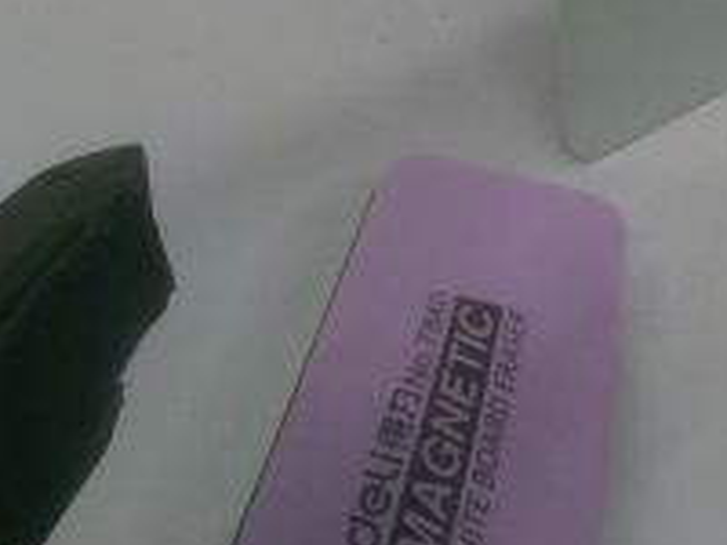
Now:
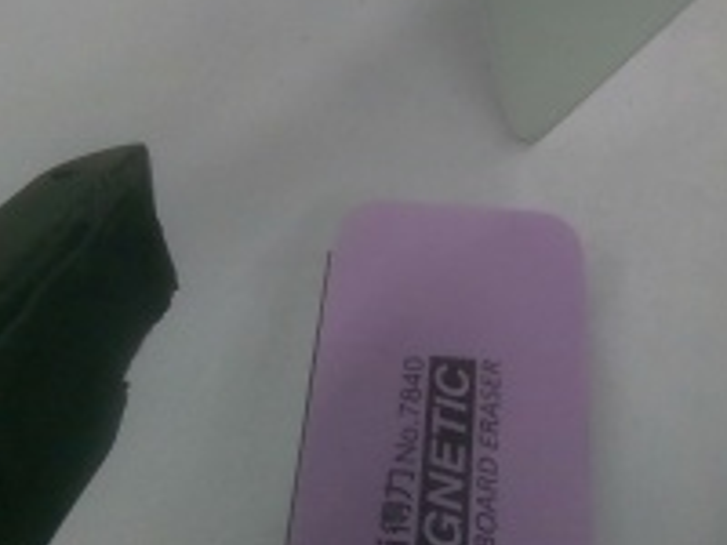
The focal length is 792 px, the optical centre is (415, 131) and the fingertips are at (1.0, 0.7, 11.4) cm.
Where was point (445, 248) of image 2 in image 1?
[488, 206]
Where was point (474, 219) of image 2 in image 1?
[521, 187]
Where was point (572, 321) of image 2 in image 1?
[607, 294]
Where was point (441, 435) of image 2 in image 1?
[456, 368]
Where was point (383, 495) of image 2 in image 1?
[385, 411]
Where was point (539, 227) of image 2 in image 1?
[585, 205]
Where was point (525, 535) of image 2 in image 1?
[528, 473]
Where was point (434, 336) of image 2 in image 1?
[463, 281]
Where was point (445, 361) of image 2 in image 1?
[471, 302]
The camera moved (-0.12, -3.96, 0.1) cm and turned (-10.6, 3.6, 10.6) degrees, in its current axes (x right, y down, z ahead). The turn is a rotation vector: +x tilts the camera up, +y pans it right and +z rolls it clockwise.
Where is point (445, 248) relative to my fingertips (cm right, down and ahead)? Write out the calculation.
In image 1: (488, 206)
Lens distortion: small
Without the rotation = (488, 206) rotated by (10.6, -3.6, -10.6) degrees = (437, 50)
Shift in y = 50 − 248 = -198 px
Pixels from centre = 50 − 131 = -81 px
Depth = (focal length × move down − pixels from centre × move ahead) / shift = (792 × (-3.96) − (-81) × 0.1) / (-198) = (-3136.32 − (-8.1)) / (-198) = -3128.22 / (-198) = 15.8 cm
Right of the camera = (x − centre x) × depth / focal length = (445 − 415) × 15.8 / 792 = 0.6 cm
Down from the camera = (y − centre y) × depth / focal length = (248 − 131) × 15.8 / 792 = 2.3 cm
From the fingertips = (right, down, depth) − fingertips = (0.6, 2.3, 15.8) − (1.0, 0.7, 11.4) = (-0.4, 1.6, 4.4) cm
Would the fingertips close on that exact spot? no
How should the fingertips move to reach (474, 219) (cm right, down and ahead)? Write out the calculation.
In image 1: (521, 187)
Lens distortion: small
Without the rotation = (521, 187) rotated by (10.6, -3.6, -10.6) degrees = (466, 25)
Shift in y = 25 − 219 = -194 px
Pixels from centre = 25 − 131 = -106 px
Depth = (focal length × move down − pixels from centre × move ahead) / shift = (792 × (-3.96) − (-106) × 0.1) / (-194) = (-3136.32 − (-10.6)) / (-194) = -3125.72 / (-194) = 16.1 cm
Right of the camera = (x − centre x) × depth / focal length = (474 − 415) × 16.1 / 792 = 1.2 cm
Down from the camera = (y − centre y) × depth / focal length = (219 − 131) × 16.1 / 792 = 1.8 cm
From the fingertips = (right, down, depth) − fingertips = (1.2, 1.8, 16.1) − (1.0, 0.7, 11.4) = (0.2, 1.1, 4.7) cm
Would the fingertips close on that exact spot? no
